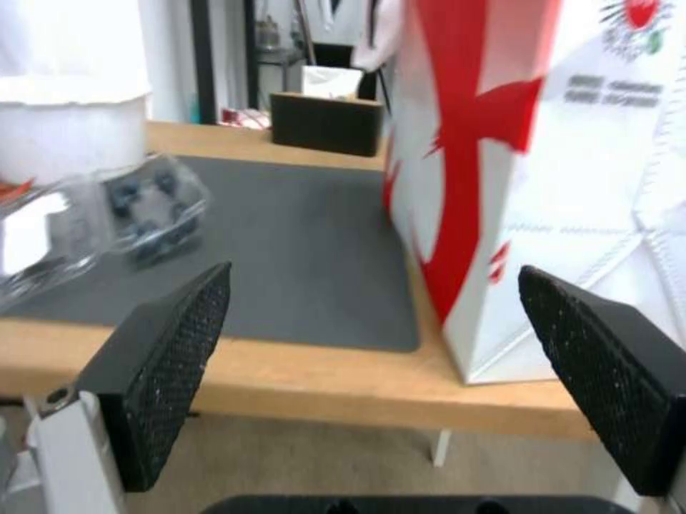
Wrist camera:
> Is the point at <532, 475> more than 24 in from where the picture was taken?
Yes.
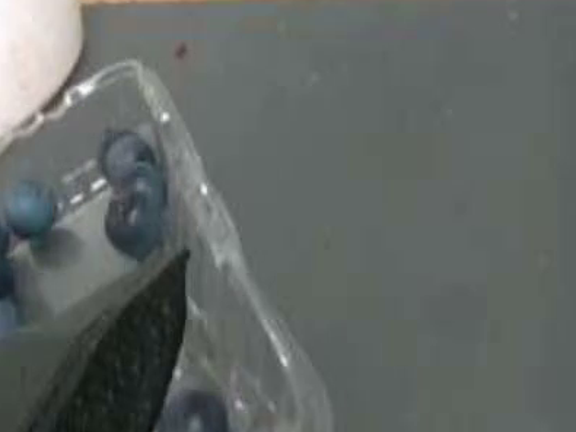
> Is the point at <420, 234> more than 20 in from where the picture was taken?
No.
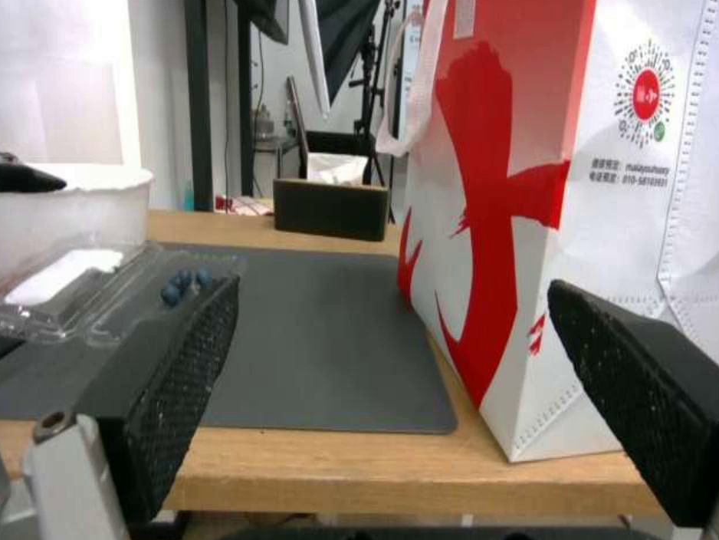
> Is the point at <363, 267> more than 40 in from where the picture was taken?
No.
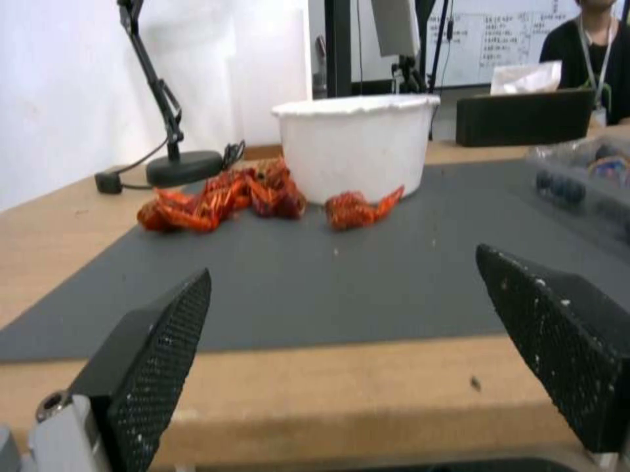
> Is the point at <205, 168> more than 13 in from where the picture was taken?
Yes.
